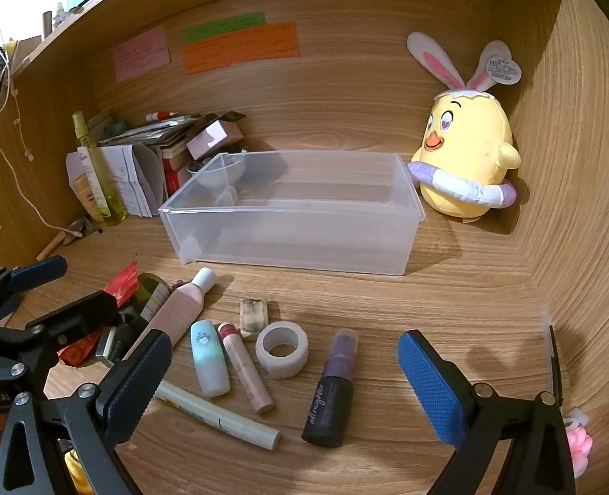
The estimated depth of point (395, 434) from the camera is 5.7 inches.
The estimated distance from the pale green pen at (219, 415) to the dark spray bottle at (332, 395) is 3.0 inches.
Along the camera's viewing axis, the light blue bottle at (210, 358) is 7.3 inches out.
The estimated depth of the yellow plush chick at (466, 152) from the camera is 10.2 inches.
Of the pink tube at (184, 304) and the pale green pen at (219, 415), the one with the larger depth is the pink tube.
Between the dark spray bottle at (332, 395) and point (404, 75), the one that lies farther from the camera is point (404, 75).
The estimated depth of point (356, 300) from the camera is 9.7 inches.
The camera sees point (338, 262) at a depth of 10.5 inches.
